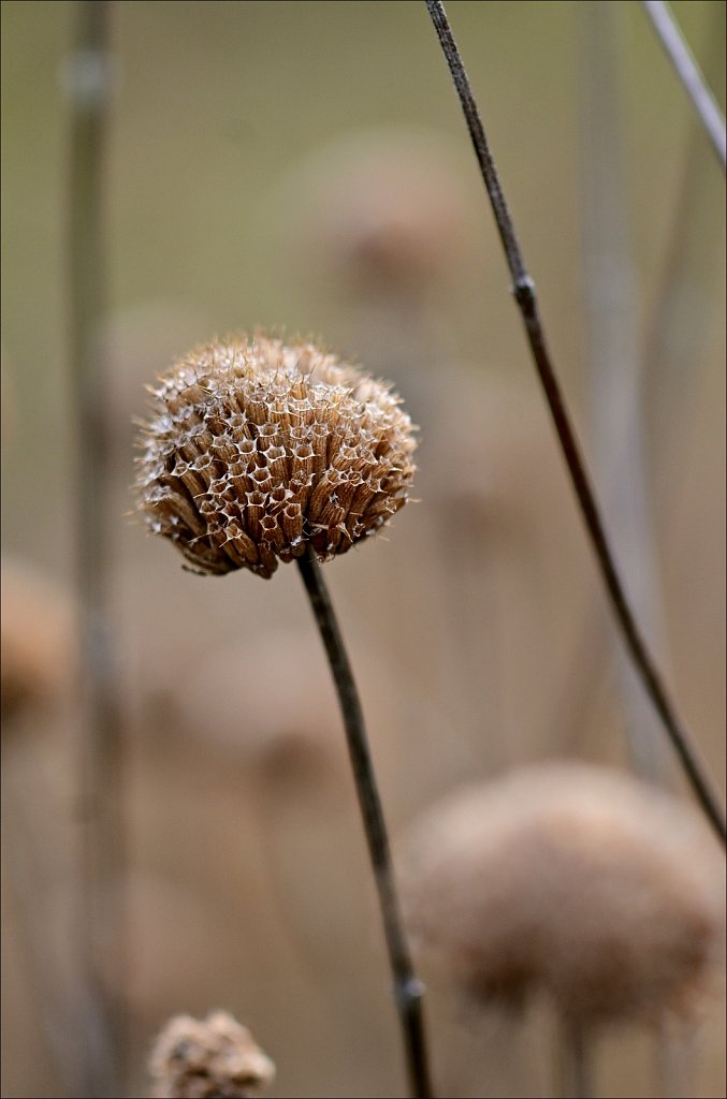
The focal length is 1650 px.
For the round seed pod at (568, 894), is its width over 7 centimetres? Answer yes or no.
Answer: no
What is the depth value of the round seed pod at (568, 894)?
Answer: ~14.5 centimetres
